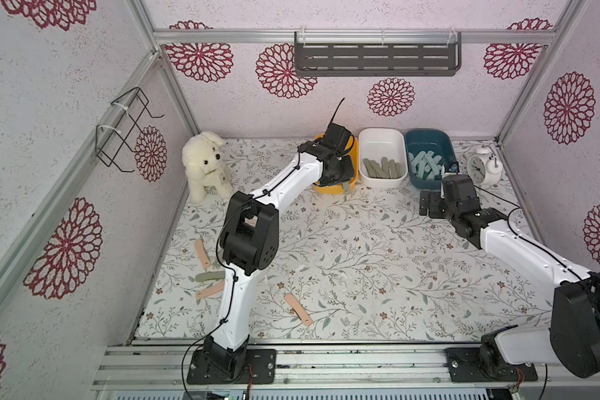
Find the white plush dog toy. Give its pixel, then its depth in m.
(206, 173), 0.966 m
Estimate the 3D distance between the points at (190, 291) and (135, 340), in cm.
16.7
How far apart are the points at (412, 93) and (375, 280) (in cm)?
65.0
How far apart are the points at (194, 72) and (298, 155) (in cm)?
61.3
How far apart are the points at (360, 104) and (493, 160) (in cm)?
48.3
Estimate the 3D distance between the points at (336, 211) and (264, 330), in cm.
39.7
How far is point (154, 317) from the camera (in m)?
0.83
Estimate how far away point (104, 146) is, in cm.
72.7
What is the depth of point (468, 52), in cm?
100.8
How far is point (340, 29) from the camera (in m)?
0.94
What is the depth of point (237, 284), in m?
0.59
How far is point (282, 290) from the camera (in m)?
0.87
